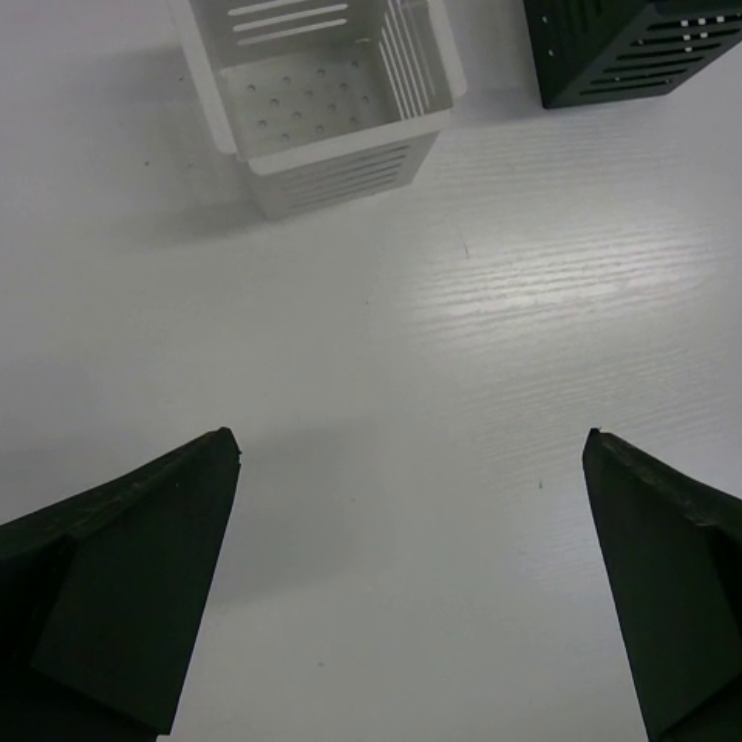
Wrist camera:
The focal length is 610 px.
Which side of the image, right or left, is farther from the black bin at column 600, row 50? left
Would nudging the camera leftward bring the black bin at column 600, row 50 closer to the middle of the view? no
